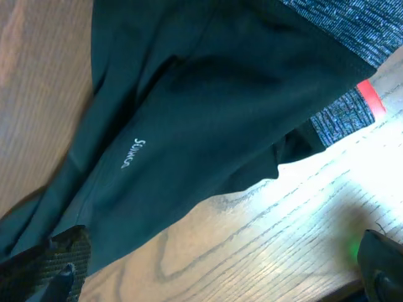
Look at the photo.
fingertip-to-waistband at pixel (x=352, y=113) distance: 12.9 centimeters
